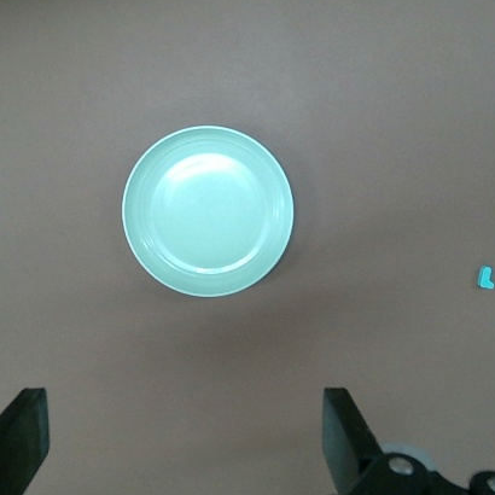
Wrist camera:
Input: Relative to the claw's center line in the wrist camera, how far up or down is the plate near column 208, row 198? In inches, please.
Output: up: 2.1
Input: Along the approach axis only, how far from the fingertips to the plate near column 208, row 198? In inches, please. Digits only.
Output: 15.7
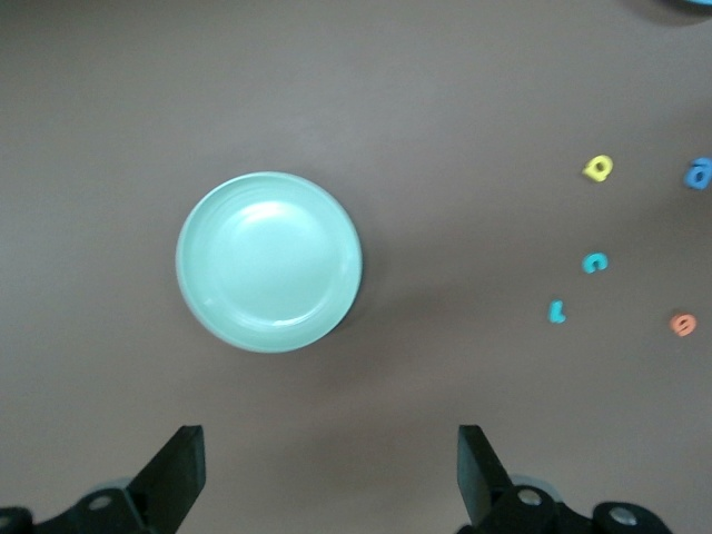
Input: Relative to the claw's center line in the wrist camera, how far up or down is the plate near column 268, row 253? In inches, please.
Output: up: 2.2
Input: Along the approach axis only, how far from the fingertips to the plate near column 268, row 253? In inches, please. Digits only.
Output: 12.9
